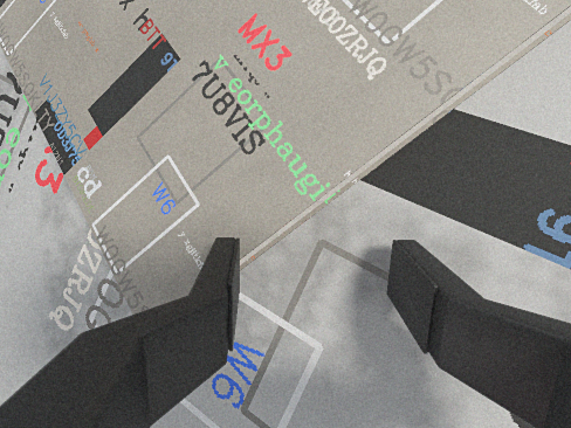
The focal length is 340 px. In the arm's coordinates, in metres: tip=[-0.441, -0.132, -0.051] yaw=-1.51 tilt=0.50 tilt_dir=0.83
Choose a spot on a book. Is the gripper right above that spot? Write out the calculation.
Book: at (277, 50)
Going straight down, the gripper lands at: (324, 259)
Offset right in the image ≈ -0.010 m
Offset up in the image ≈ 0.067 m
Image right, in the arm's axes = (cos(yaw), sin(yaw)) = (cos(-1.51), sin(-1.51)) = (0.061, -0.998)
Image up, in the arm's axes = (-sin(yaw), cos(yaw)) = (0.998, 0.061)
Move = offset right · image right + offset up · image up = -0.010 · (0.061, -0.998) + 0.067 · (0.998, 0.061) = (0.066, 0.014) m
New position = tip + move = (-0.441, -0.132) + (0.066, 0.014) = (-0.375, -0.118) m
Distance to move = √(0.066² + 0.014²) = 0.067 m
Lined up (within 0.02 m)? 0.067 ≥ 0.02, so no
